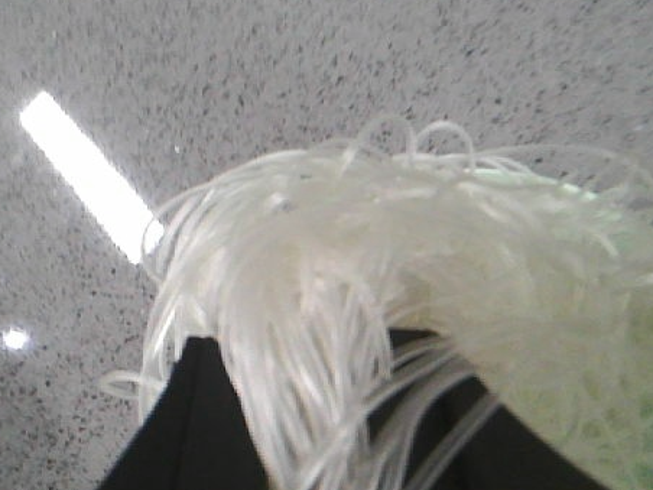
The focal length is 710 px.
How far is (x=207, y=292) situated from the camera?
5.28 inches

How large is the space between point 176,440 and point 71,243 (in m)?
0.26

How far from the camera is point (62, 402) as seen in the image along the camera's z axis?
0.980 ft

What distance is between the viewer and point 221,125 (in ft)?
1.02

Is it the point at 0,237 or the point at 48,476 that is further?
the point at 0,237

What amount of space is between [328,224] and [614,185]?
0.475 feet

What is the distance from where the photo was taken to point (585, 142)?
0.25 meters

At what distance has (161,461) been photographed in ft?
0.26

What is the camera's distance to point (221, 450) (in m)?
0.08

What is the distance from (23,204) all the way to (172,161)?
82mm

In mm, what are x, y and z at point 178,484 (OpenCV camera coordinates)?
(-15, 25, 76)

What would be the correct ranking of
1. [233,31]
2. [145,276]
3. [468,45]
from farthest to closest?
[233,31] > [145,276] > [468,45]

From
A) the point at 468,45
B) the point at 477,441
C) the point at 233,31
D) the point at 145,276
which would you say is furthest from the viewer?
the point at 233,31

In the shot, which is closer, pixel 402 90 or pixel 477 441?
pixel 477 441

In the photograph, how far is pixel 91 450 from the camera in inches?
11.39

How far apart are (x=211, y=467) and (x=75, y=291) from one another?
0.824 ft

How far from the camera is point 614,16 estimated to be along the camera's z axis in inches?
10.31

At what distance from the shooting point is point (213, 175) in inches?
11.97

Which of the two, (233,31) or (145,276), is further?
(233,31)

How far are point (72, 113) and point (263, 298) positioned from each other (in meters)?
0.27

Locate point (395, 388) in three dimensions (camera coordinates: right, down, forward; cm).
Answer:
(0.9, 1.9, 9.4)

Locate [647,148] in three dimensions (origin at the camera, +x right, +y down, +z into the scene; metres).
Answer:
(0.108, -0.033, 0.241)

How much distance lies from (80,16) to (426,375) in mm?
319
